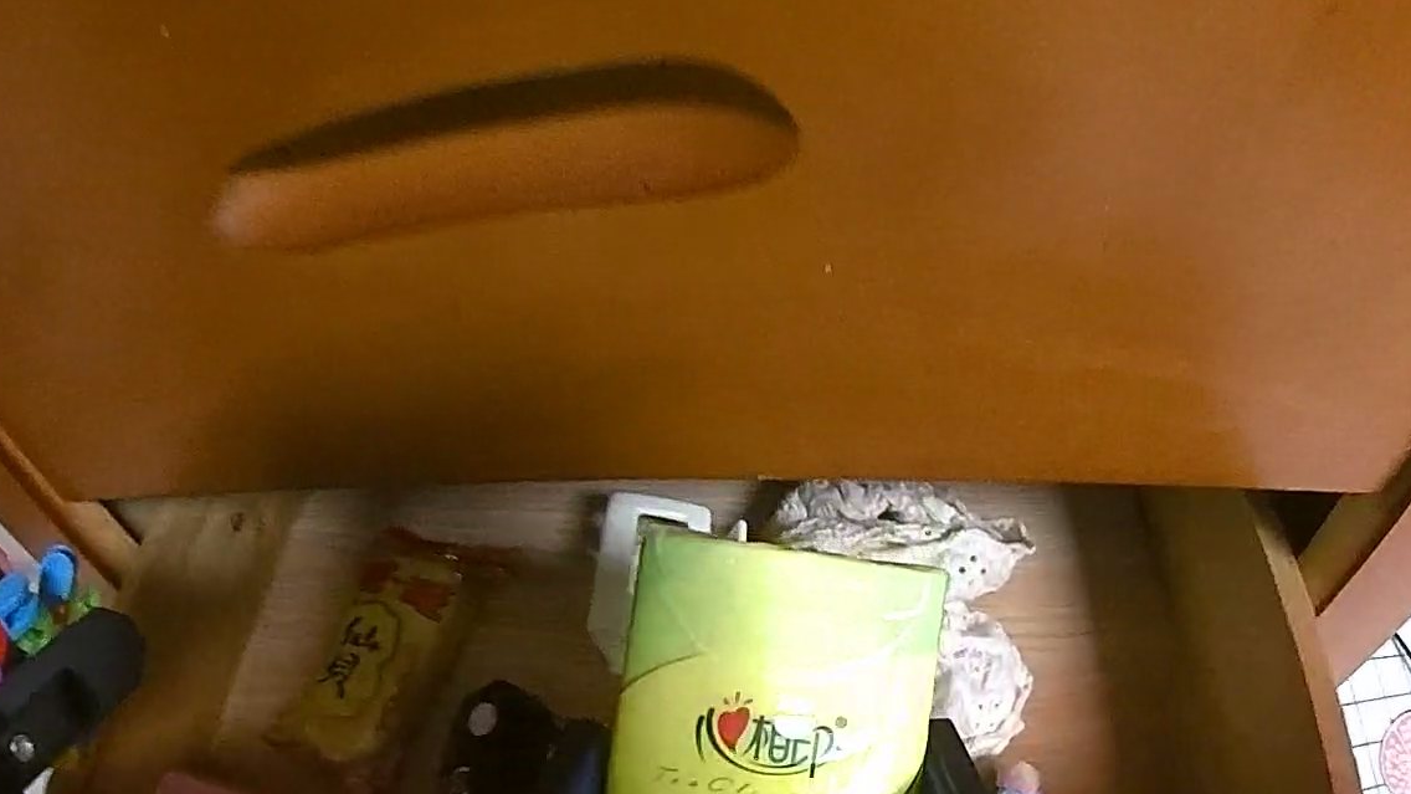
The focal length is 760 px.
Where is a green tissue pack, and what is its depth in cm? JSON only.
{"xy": [775, 679], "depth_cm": 10.2}
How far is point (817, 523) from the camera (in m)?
0.22
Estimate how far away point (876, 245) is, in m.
0.11
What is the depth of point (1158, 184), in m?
0.09
